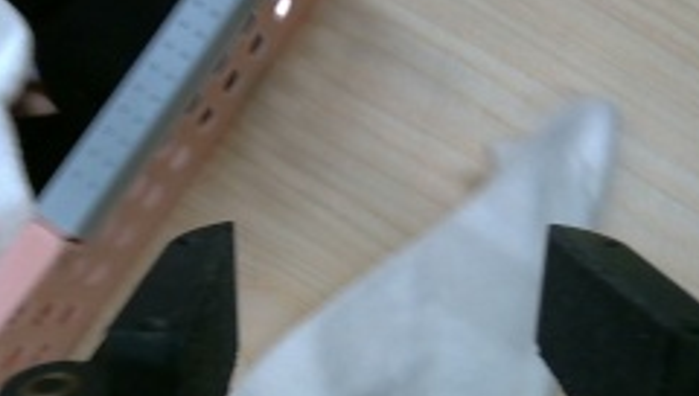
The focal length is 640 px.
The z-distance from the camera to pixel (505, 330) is 21 cm.
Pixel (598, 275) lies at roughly 8 cm from the camera.
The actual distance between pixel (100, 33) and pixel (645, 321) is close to 20 cm.
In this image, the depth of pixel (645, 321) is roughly 7 cm.
